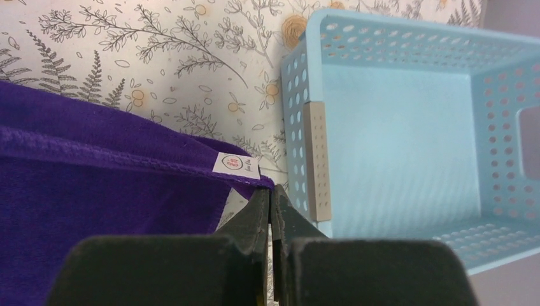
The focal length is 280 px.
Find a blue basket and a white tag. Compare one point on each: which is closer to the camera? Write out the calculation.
Blue basket: pixel (422, 145), depth ≈ 32.3 cm
White tag: pixel (237, 165), depth ≈ 15.3 cm
Compare the depths: 15.3 < 32.3
Closer: white tag
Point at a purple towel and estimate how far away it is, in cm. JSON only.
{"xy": [106, 175], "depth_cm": 20.1}
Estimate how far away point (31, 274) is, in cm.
19.2
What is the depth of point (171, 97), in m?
0.231
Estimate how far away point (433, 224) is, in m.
0.326
